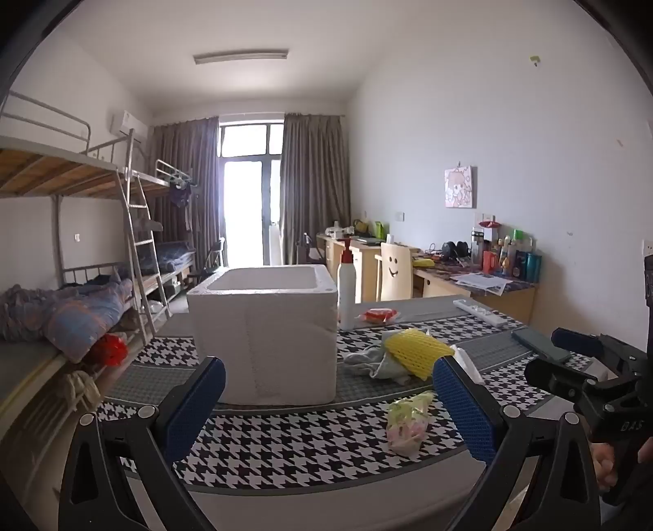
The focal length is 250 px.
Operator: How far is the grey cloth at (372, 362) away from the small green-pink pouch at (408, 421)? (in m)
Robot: 0.152 m
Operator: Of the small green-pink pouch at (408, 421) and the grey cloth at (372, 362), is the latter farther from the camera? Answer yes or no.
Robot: yes
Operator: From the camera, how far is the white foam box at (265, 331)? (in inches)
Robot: 11.0 in
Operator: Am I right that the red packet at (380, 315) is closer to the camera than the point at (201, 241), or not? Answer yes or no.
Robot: yes
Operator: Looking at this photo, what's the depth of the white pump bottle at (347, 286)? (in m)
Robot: 0.528 m
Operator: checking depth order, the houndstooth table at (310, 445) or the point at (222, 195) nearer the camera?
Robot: the houndstooth table at (310, 445)
